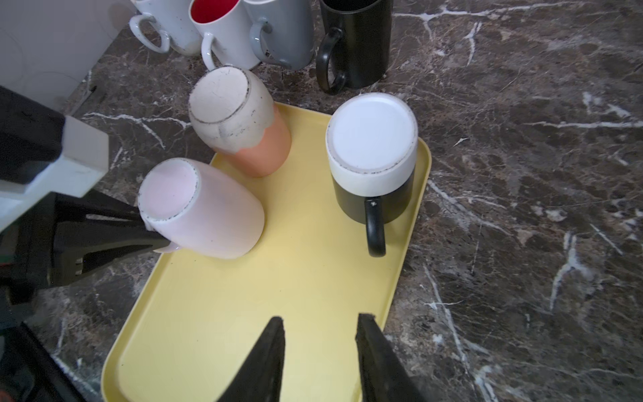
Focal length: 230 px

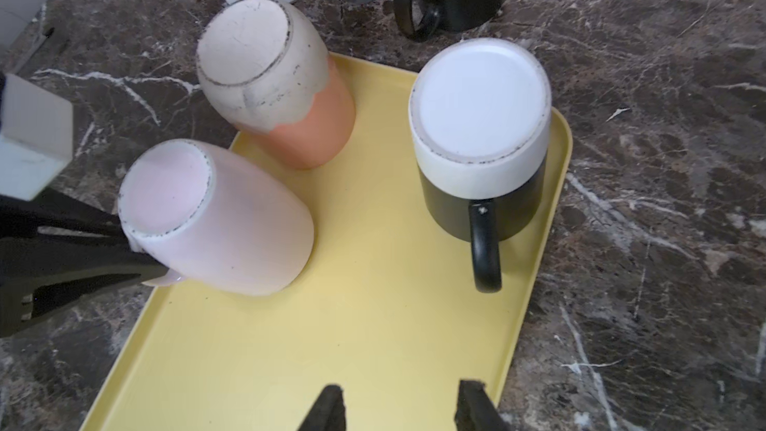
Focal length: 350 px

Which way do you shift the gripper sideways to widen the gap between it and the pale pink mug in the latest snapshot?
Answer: Right
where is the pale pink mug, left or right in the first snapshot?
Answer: Left
